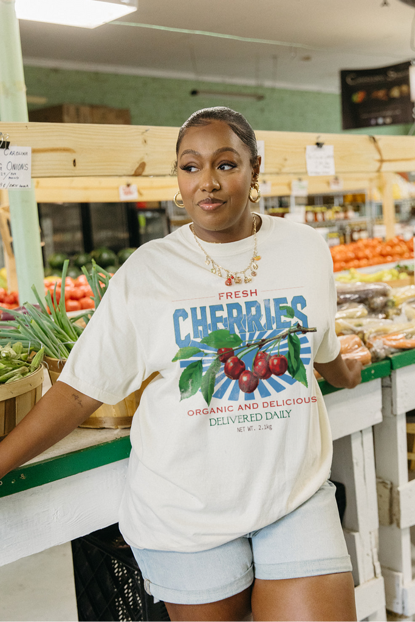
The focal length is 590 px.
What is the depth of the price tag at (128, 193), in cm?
411.3
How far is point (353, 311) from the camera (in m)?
2.707
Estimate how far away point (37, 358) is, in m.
1.633
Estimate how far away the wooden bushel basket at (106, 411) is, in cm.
171.6
